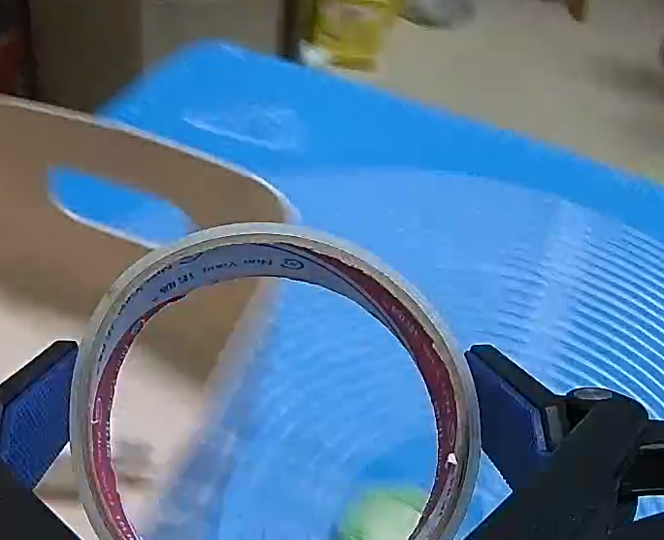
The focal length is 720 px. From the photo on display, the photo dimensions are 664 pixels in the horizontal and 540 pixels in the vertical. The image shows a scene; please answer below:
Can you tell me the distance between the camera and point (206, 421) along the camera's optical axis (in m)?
0.212

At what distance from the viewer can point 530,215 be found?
492 millimetres

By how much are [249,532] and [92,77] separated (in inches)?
36.24

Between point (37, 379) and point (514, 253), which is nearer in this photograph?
point (37, 379)

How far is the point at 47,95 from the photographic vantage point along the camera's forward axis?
1.136 metres

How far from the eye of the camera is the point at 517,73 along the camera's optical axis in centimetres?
162.2

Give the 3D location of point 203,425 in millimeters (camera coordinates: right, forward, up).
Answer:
(-38, 211, -47)

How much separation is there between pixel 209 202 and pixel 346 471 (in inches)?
5.57

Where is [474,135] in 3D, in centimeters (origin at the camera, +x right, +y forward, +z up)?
(11.3, 55.5, 10.4)

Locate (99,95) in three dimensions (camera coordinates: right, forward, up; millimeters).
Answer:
(-367, 1078, 272)

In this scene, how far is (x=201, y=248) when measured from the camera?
0.135 m

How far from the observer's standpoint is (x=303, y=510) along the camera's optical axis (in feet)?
1.045

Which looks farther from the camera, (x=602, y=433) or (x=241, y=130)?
(x=241, y=130)

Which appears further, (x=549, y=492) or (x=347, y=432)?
(x=347, y=432)

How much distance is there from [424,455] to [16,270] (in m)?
0.237

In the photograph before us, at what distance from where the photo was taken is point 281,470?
0.332 meters

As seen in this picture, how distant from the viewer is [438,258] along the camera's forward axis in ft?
1.474

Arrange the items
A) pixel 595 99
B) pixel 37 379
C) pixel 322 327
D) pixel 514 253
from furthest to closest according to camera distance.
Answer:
pixel 595 99 → pixel 514 253 → pixel 322 327 → pixel 37 379

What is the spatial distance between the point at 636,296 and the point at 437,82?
1183 mm

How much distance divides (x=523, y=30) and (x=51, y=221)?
1.709 meters

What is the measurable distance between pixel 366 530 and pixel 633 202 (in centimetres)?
34.6

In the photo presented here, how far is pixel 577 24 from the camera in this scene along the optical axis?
6.169 feet

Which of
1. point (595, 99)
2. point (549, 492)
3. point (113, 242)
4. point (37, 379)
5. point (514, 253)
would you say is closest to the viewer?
point (549, 492)
